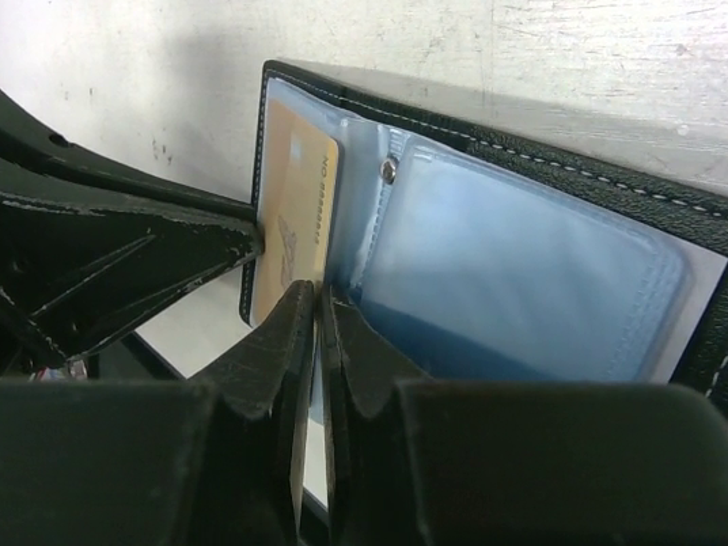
(1) Report fingertip-to-tan credit card range. A rough figure will do.
Solution: 0.04 m.
